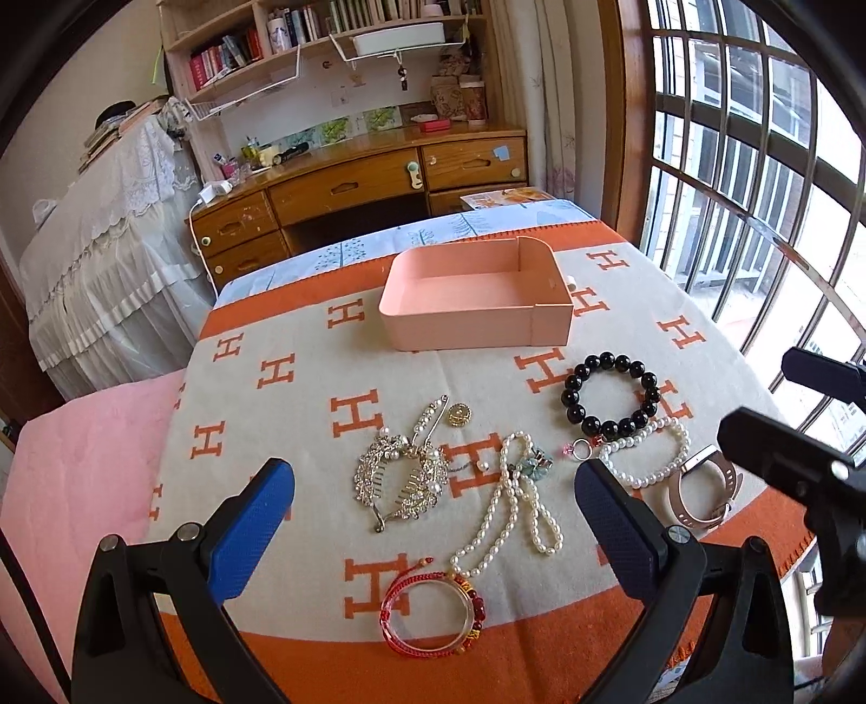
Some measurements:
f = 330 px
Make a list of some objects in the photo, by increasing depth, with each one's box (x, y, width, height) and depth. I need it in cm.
1. white pearl bracelet: [598, 416, 93, 73]; 21.9 cm
2. pearl necklace: [450, 431, 113, 147]; 22.0 cm
3. pearl safety pin: [354, 395, 95, 138]; 22.9 cm
4. gold round brooch: [447, 403, 24, 24]; 26.4 cm
5. pink plastic box: [379, 237, 194, 114]; 36.2 cm
6. wooden desk: [193, 124, 334, 165]; 92.9 cm

